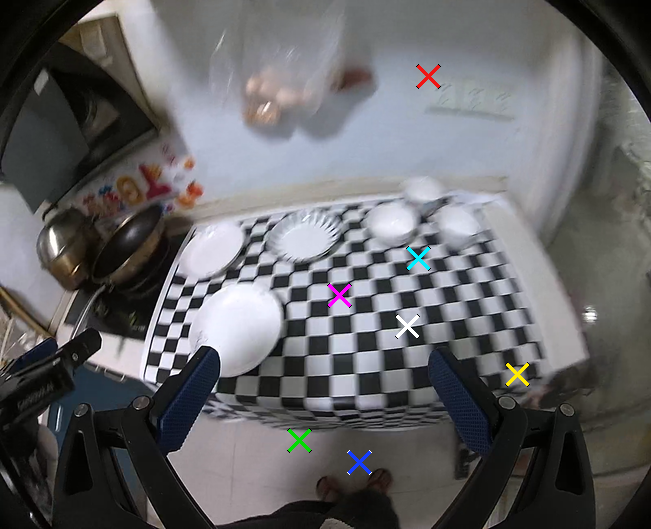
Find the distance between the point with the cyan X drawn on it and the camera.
50.9 cm.
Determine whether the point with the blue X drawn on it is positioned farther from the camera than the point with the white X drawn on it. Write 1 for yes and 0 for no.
1
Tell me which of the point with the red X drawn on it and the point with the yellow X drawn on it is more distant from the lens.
The point with the red X drawn on it.
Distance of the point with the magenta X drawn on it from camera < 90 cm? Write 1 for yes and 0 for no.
1
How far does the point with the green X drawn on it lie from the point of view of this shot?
93.6 cm.
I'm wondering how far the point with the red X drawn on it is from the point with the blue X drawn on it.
131.4 cm.
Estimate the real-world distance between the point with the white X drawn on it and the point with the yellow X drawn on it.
23.2 cm.
